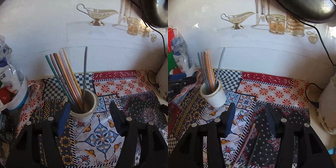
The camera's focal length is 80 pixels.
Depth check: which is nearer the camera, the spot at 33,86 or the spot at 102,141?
spot at 102,141
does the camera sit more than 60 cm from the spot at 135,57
No.
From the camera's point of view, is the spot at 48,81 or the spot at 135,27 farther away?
spot at 48,81
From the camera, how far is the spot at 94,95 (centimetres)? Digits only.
22.7
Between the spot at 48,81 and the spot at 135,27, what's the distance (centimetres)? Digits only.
45.4
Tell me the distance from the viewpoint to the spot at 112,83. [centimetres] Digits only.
37.5
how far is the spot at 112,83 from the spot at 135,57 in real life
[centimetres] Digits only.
17.9
